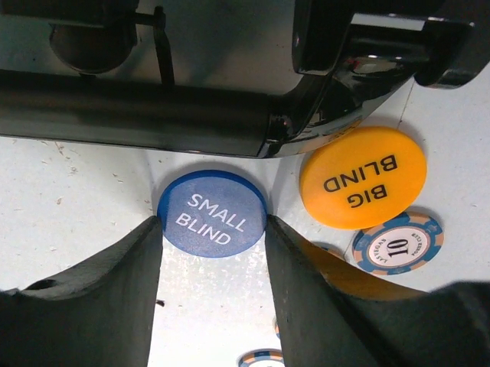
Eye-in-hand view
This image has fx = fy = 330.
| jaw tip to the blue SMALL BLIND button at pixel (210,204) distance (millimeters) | 13 |
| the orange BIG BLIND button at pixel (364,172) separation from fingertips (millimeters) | 66 |
